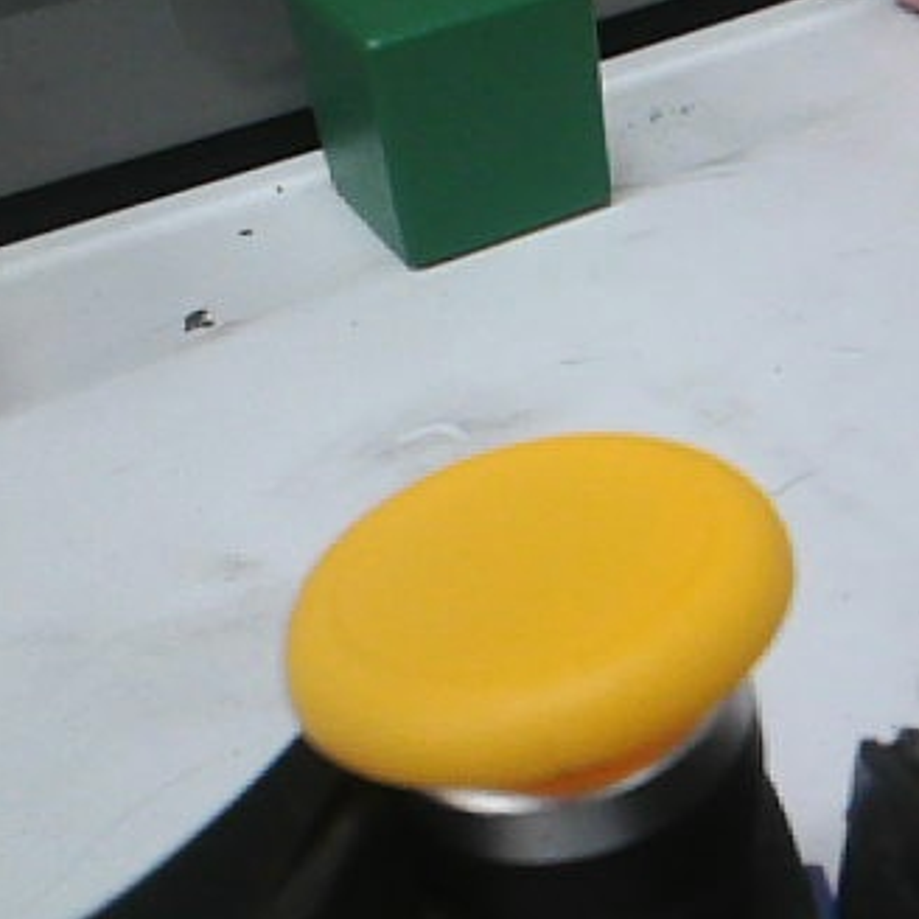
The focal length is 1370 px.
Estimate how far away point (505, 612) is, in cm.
10.1
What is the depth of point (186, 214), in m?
0.311
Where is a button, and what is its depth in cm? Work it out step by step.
Location: (542, 615)
Edges: (295, 615), (783, 615)
Size in pixels = 783 − 295 = 488 px
Actual size ≈ 3.7 cm
Depth = focal length × actual size ÷ size in pixels = 1370 × 3.7 ÷ 488 = 10.4 cm
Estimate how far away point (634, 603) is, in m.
0.100
